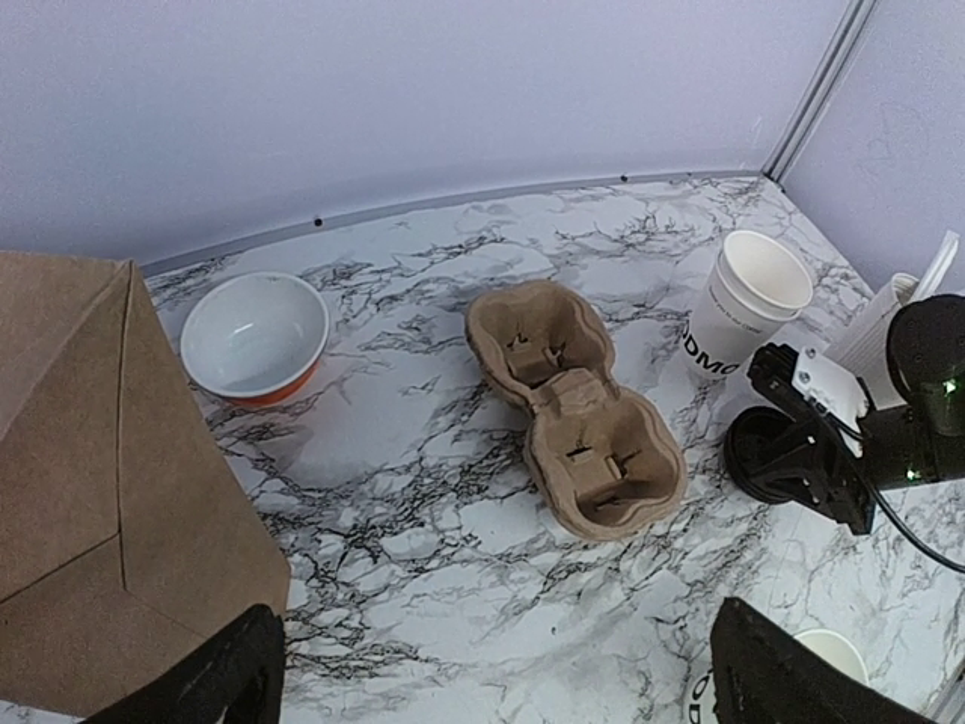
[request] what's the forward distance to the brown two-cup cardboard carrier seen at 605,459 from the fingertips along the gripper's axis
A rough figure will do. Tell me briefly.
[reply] 25 centimeters in the pointing direction.
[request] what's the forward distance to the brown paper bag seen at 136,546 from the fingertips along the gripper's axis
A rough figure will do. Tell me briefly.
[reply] 3 centimeters in the pointing direction.
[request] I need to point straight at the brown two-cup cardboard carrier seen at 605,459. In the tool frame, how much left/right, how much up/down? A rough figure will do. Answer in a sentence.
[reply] Go 8 centimeters to the right and 13 centimeters down.
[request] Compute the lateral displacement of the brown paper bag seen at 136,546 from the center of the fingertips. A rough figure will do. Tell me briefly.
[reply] Around 12 centimeters to the left.
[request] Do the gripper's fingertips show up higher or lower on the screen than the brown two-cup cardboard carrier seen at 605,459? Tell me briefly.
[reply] The gripper's fingertips are lower in the picture.
